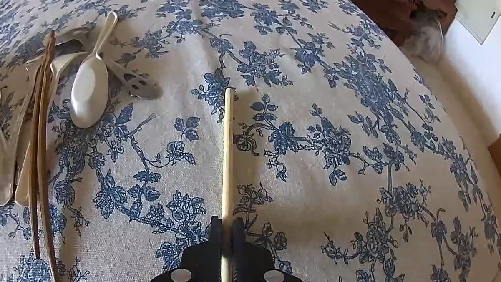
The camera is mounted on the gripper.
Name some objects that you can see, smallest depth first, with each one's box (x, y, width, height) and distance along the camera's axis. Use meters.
1. white spoon: [70, 12, 48, 116], 0.154 m
2. white spoon: [14, 51, 73, 155], 0.163 m

